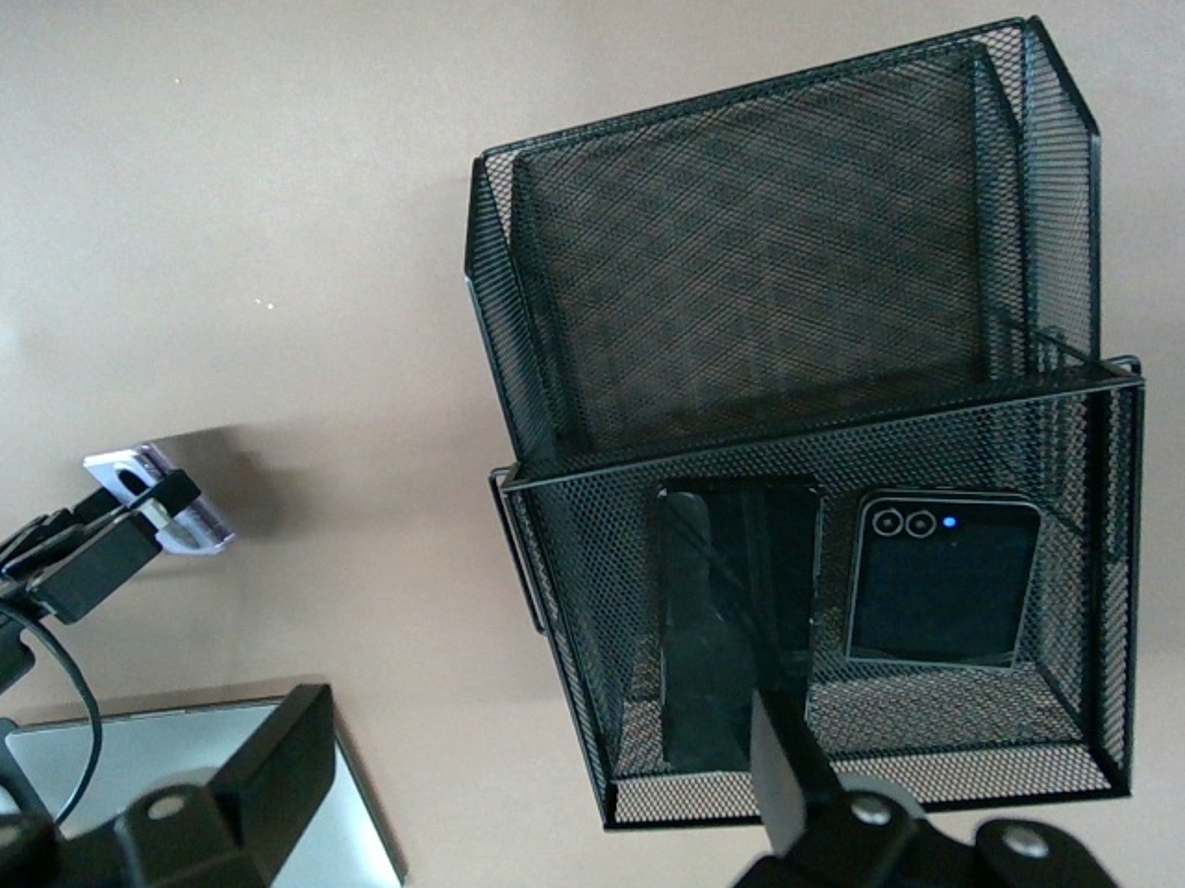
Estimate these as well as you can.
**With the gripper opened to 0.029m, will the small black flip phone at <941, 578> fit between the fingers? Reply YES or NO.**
NO.

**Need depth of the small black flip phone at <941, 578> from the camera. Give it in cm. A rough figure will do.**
30cm.

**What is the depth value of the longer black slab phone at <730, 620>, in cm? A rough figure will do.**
33cm.

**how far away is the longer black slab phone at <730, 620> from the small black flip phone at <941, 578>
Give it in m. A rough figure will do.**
0.09m.

